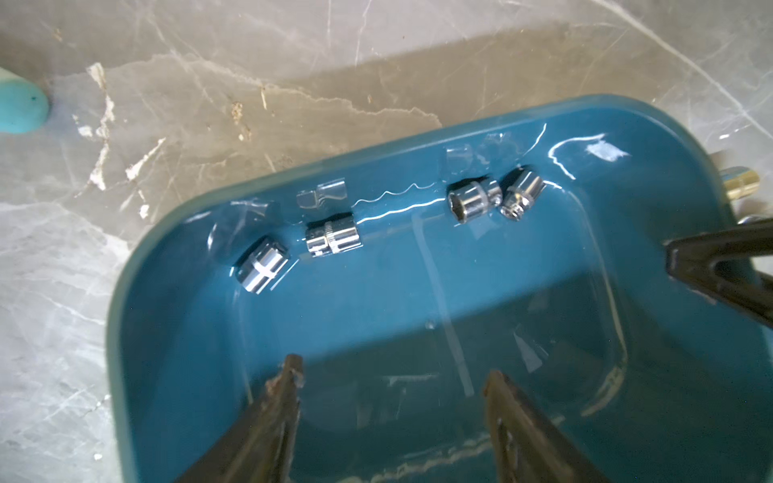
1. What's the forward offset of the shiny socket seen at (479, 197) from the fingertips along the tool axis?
89mm.
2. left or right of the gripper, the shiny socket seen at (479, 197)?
Right.
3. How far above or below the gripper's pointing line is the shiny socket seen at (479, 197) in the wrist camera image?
Up: 35mm.
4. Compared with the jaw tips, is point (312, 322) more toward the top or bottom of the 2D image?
Top.
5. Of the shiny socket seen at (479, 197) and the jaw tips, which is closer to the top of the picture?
The shiny socket seen at (479, 197).
